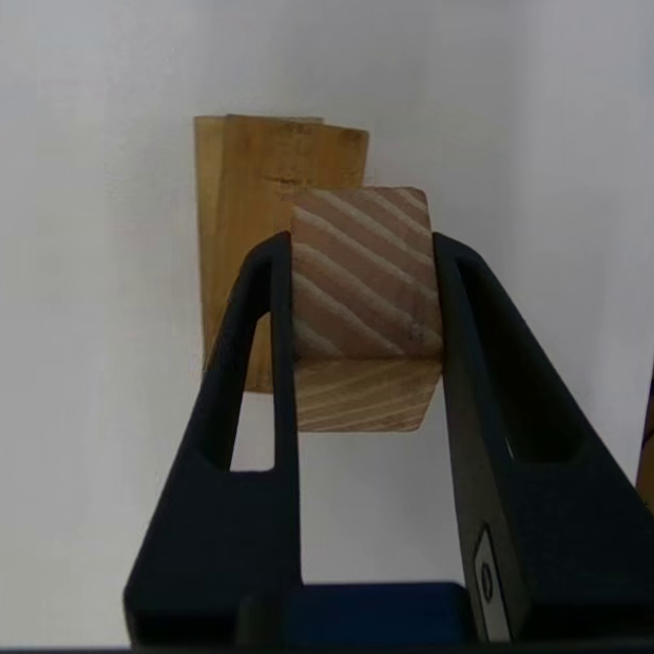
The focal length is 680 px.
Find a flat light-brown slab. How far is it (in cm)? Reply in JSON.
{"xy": [250, 213], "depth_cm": 14.8}
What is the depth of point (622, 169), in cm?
18.9
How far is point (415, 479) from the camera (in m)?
0.208
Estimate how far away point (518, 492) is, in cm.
7.5
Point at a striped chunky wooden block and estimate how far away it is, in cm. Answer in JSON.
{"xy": [363, 304], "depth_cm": 11.2}
